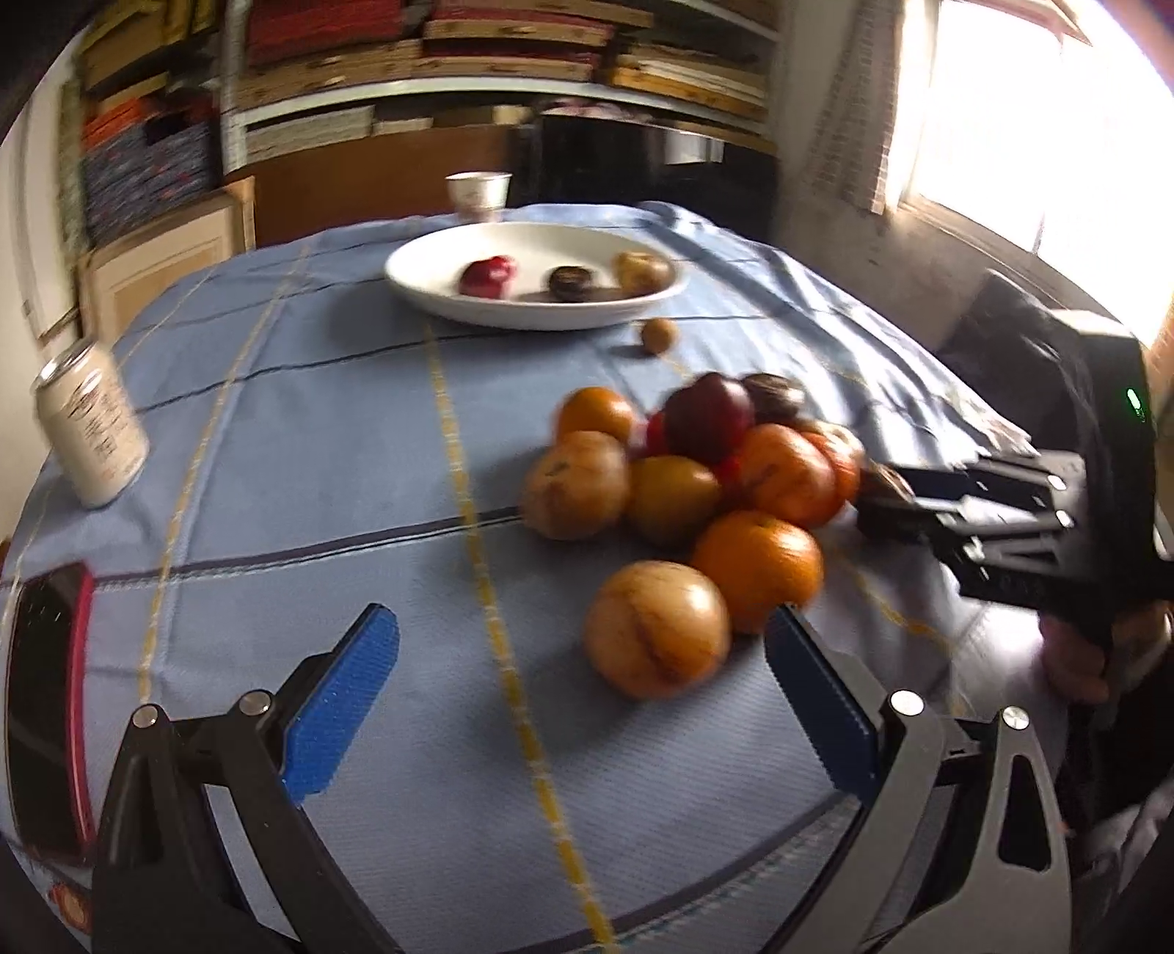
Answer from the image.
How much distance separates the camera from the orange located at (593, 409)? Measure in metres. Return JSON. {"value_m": 0.203}
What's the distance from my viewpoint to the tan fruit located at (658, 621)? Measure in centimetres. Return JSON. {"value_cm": 12.0}
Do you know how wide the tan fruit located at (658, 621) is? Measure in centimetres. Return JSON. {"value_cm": 4.4}
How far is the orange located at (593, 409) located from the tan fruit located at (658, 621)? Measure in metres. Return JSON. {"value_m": 0.111}
